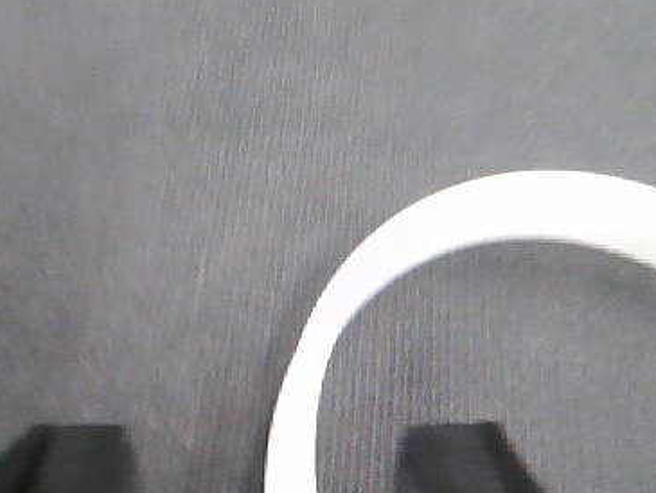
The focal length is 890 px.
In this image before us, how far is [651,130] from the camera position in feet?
0.946

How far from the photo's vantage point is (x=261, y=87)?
264 millimetres

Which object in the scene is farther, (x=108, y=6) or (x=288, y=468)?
(x=108, y=6)

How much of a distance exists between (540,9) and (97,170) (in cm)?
15.9

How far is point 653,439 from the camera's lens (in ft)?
0.779

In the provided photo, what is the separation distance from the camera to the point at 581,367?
243 mm

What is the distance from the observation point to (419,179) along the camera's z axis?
26.1 centimetres

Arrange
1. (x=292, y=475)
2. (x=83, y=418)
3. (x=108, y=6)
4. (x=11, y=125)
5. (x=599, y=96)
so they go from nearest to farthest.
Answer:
(x=292, y=475) < (x=83, y=418) < (x=11, y=125) < (x=108, y=6) < (x=599, y=96)

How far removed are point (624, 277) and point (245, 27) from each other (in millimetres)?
133

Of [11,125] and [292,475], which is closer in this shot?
[292,475]

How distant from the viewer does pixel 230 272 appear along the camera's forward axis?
0.767ft

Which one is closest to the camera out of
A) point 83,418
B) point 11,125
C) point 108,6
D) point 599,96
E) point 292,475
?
point 292,475

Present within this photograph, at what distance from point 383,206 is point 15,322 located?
105 mm

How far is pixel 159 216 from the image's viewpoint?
23.7 cm

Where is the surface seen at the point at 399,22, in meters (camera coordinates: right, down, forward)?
(0.023, -0.072, 0.288)

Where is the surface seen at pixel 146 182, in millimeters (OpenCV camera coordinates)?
(-50, -17, 241)

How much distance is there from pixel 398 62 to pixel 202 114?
2.60 inches

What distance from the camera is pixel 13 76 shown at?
0.248m

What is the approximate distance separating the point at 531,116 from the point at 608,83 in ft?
0.107

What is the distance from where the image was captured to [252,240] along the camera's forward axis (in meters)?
0.240

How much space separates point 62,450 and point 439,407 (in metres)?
0.147

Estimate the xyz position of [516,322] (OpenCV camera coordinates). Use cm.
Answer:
(5.0, 2.0, 24.5)

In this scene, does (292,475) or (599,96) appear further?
(599,96)
